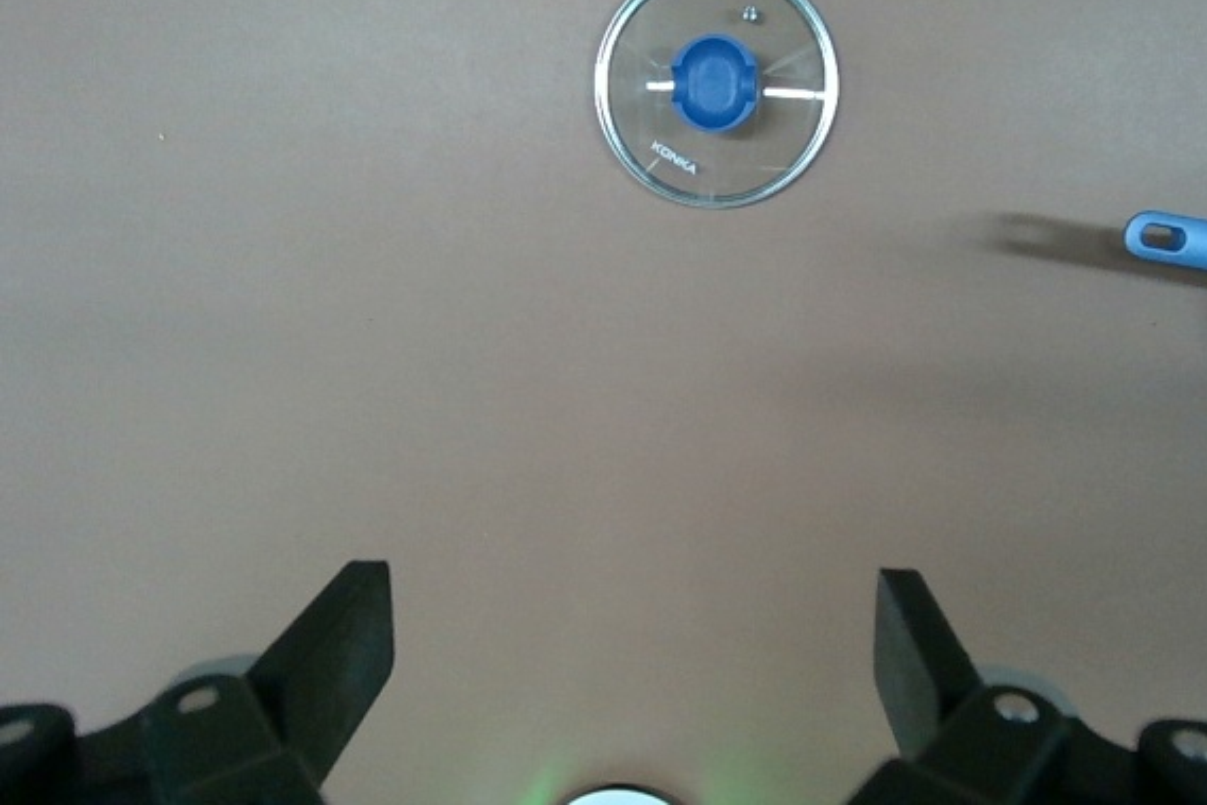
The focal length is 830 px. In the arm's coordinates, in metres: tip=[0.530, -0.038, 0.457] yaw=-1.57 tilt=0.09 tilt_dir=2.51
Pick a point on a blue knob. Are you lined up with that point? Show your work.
Blue knob: at (715, 71)
Going straight down, the gripper lands at: (704, 291)
Gap right in the image ~ 0.012 m
Gap up in the image ~ 0.153 m
Image right, in the arm's axes = (cos(yaw), sin(yaw)) = (cos(-1.57), sin(-1.57)) = (0.001, -1.000)
Image up, in the arm's axes = (-sin(yaw), cos(yaw)) = (1.000, 0.001)
Move = gap right * image right + gap up * image up = 0.012 * (0.001, -1.000) + 0.153 * (1.000, 0.001) = (0.153, -0.012) m
Goal = tip + move = (0.530, -0.038) + (0.153, -0.012) = (0.683, -0.050) m
Length of the move = sqrt(0.153**2 + (-0.012)**2) = 0.153 m
Lined up (within 0.02 m)? 0.153 >= 0.02, so no
